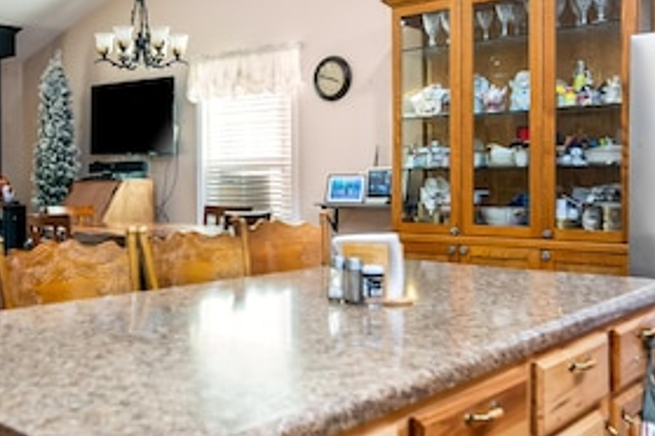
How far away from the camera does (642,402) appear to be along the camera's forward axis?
213cm

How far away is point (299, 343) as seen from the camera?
1371mm

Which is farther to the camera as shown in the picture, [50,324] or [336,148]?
[336,148]

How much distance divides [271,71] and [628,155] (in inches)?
94.1

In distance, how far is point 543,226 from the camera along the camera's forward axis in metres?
3.68

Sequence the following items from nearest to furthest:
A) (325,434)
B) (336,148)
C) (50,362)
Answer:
(325,434) → (50,362) → (336,148)

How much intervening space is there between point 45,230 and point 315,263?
3.27m

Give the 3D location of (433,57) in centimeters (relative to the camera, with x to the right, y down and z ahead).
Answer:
(51, -84, 408)

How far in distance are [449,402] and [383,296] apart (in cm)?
60

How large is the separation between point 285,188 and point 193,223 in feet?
2.87

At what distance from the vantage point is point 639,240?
10.9 ft

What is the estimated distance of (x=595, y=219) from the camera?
360 centimetres

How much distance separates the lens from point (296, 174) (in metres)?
5.03

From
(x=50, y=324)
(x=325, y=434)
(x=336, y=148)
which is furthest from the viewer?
(x=336, y=148)

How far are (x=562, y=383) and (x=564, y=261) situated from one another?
81.5 inches

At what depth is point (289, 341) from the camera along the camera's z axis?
4.56ft

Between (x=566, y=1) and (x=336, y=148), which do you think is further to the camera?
(x=336, y=148)

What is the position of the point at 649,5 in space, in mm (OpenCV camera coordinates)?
(1379, -951, 3691)

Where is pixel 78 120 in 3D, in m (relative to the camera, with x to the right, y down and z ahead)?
(-2.21, -0.87, 6.34)

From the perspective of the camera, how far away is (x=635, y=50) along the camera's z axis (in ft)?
10.8

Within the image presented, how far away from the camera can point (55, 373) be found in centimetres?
109

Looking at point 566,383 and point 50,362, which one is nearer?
point 50,362

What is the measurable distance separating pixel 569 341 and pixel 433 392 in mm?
639
